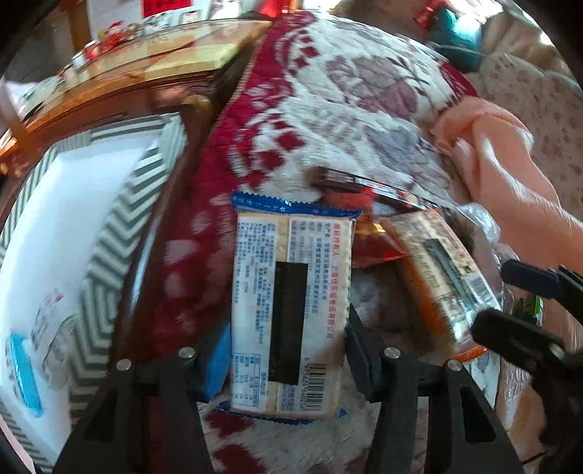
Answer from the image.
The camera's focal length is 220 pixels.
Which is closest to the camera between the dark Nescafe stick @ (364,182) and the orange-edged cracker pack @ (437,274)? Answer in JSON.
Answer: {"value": "orange-edged cracker pack"}
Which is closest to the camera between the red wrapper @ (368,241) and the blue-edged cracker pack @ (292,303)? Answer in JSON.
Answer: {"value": "blue-edged cracker pack"}
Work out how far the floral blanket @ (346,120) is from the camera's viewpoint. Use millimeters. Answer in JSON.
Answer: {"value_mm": 234}
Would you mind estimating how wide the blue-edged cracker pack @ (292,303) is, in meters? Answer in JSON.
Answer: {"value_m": 0.05}
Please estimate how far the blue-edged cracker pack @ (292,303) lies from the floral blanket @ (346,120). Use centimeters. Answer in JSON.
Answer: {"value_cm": 24}
